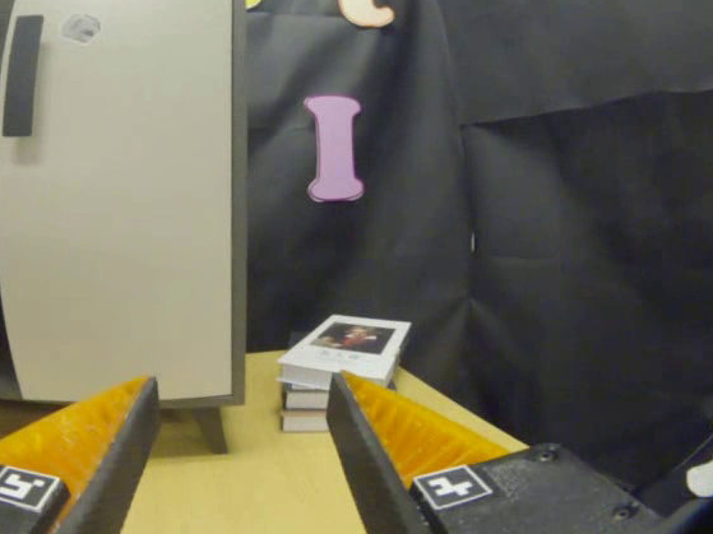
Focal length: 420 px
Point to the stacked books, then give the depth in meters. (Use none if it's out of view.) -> <338, 358>, 0.69 meters
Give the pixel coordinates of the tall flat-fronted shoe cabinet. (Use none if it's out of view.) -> <132, 170>
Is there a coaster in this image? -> no
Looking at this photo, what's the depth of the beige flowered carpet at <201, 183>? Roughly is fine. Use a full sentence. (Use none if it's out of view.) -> none
